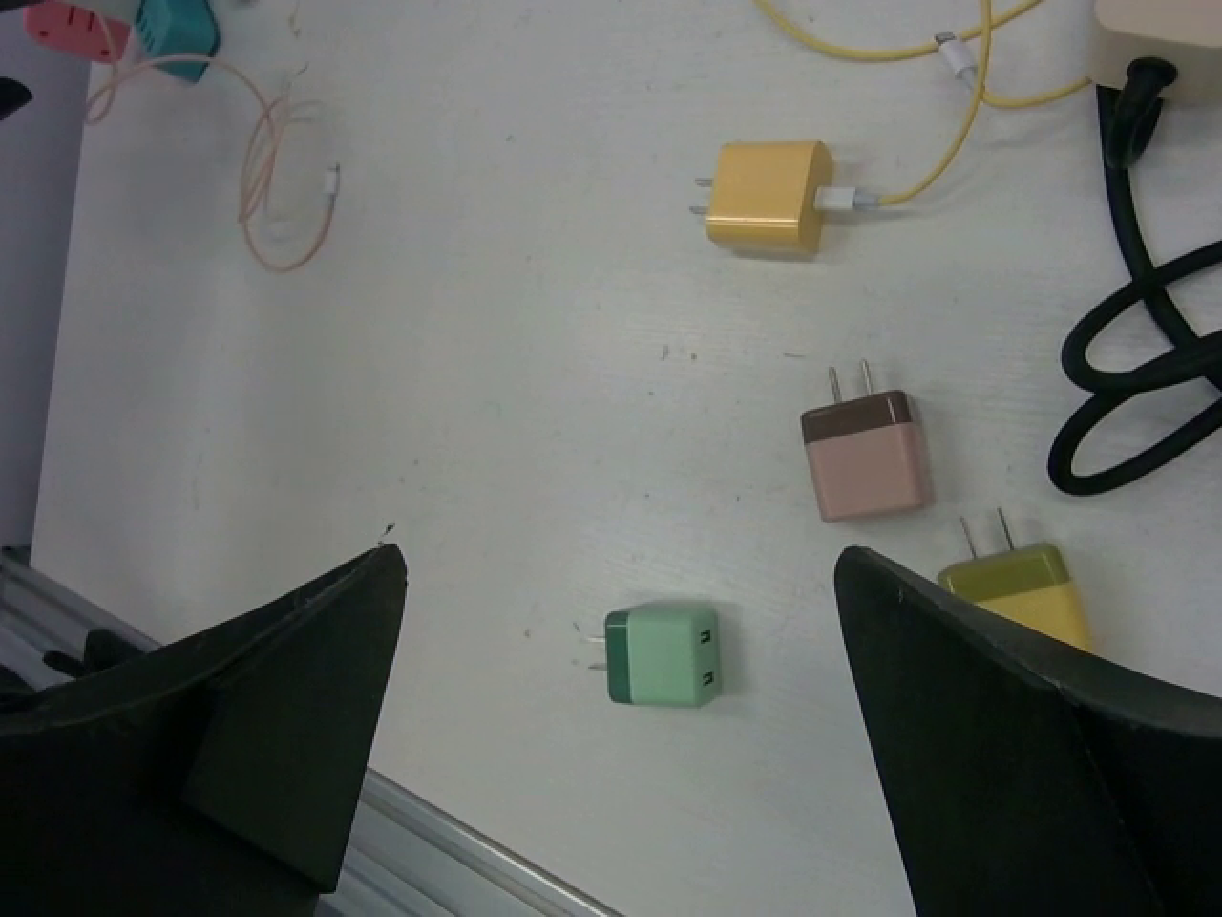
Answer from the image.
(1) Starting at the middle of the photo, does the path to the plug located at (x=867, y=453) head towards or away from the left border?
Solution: away from
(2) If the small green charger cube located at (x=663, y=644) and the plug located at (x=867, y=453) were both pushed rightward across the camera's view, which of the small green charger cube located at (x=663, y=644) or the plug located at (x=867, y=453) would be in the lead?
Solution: the plug
